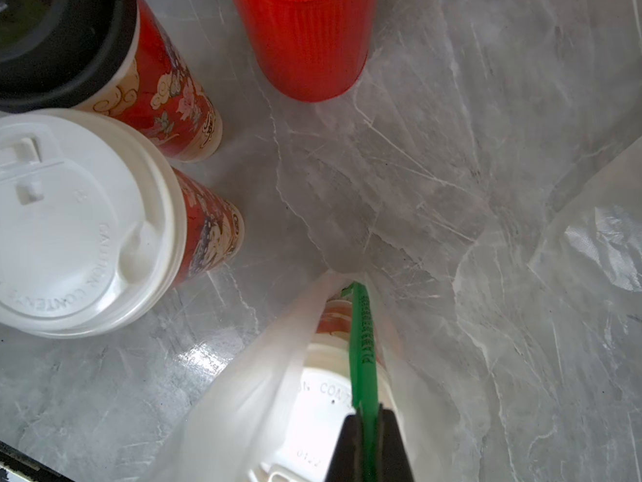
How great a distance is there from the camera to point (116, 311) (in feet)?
0.47

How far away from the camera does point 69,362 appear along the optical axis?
0.32 meters

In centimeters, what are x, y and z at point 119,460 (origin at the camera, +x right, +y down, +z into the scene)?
(-18.4, 18.9, 32.2)

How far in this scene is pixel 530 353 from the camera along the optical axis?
1.014 feet

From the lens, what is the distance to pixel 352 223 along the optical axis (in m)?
0.31

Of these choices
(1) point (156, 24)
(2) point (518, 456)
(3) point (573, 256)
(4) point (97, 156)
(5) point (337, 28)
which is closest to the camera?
(4) point (97, 156)

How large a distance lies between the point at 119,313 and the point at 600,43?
453 mm

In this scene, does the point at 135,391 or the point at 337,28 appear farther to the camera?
the point at 135,391

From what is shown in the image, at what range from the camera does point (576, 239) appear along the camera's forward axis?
27.6 cm

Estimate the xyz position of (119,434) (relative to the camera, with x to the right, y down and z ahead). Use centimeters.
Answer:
(-18.3, 16.6, 32.1)

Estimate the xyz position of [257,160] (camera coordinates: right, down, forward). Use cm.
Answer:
(-5.7, -7.0, 31.4)

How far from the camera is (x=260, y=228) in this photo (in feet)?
1.03

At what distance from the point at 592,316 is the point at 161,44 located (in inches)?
16.52

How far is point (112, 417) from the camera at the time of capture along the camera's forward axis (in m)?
0.32

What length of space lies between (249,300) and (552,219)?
31.0 centimetres

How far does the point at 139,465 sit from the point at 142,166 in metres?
0.30

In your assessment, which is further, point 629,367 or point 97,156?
point 629,367

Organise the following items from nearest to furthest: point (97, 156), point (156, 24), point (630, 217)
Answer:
point (97, 156) → point (156, 24) → point (630, 217)

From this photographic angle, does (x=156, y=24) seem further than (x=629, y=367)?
No

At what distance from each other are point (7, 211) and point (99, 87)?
5.8 centimetres

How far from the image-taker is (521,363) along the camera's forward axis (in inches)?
12.18

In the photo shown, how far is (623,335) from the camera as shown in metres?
0.30

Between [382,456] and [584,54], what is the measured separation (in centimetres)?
40.8
